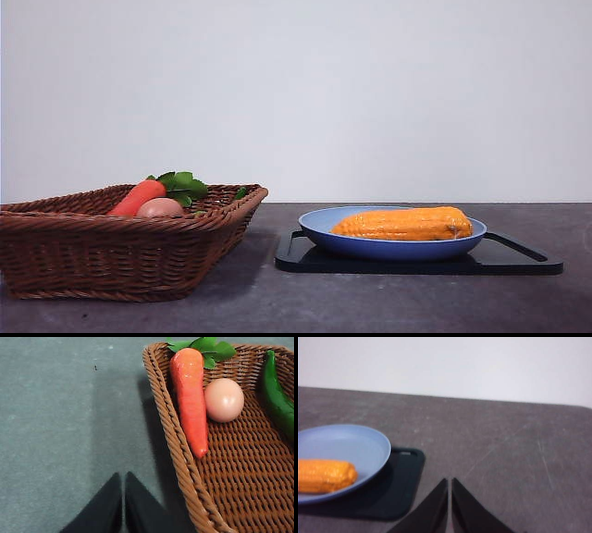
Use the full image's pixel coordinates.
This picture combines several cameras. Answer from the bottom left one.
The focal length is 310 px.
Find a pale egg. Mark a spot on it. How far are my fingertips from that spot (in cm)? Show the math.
Where the fingertips would meet: pixel (126, 480), depth: about 12.3 cm
Pale egg: pixel (223, 398), depth: about 32.7 cm
Ahead = object depth - fingertip depth = 32.7 - 12.3 = 20.4 cm
Right of the fingertips: about 10.3 cm
Down from the fingertips: about -3.7 cm
Distance = sqrt(ahead^2 + right^2 + down^2) = sqrt(20.4^2 + 10.3^2 + (-3.7)^2) = 23.2 cm
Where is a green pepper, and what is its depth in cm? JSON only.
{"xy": [293, 416], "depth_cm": 31.6}
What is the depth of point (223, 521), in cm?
17.5
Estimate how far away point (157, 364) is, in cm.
34.6
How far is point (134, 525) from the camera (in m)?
0.10
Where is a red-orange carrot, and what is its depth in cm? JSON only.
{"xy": [190, 398], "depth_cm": 32.2}
